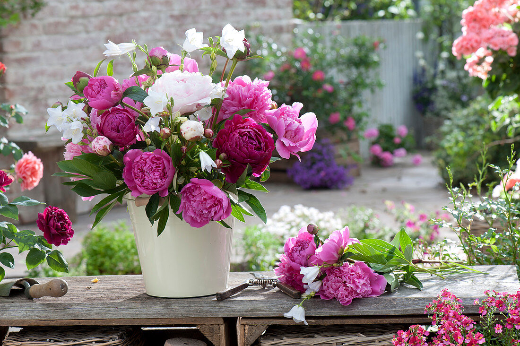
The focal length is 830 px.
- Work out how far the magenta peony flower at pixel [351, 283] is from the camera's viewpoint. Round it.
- About 135 cm
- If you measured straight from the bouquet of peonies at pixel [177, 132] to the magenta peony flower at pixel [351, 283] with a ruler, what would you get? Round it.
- About 37 cm
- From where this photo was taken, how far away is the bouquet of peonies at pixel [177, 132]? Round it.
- About 129 cm
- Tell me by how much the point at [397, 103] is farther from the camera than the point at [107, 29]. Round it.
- About 265 cm
